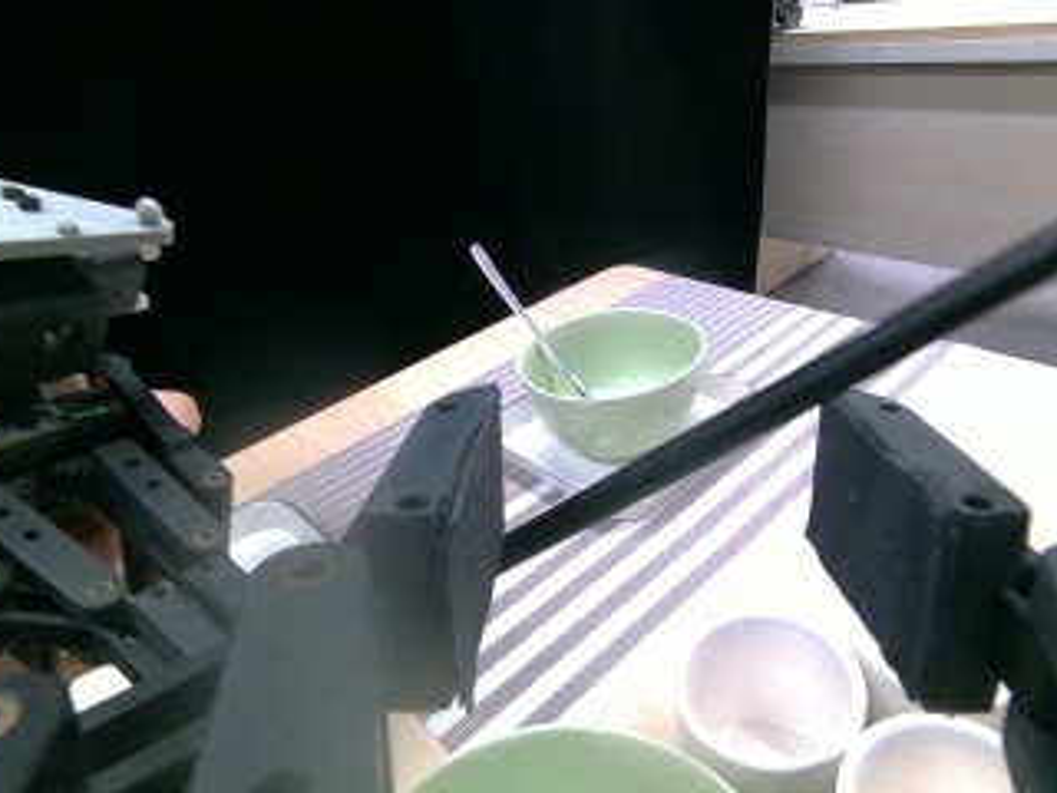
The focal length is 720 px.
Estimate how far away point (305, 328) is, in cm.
91.1
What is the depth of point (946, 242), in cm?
163.4
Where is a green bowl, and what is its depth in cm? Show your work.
Position in the image: (629, 348)
Endpoints: (543, 417), (703, 338)
Apparent span = √((703 - 543)² + (417 - 338)²) = 178 px
Physical span ≈ 11.7 cm
Depth = focal length · physical span / apparent span = 720 · 11.7 / 178 = 47.3 cm
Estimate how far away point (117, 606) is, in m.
0.15
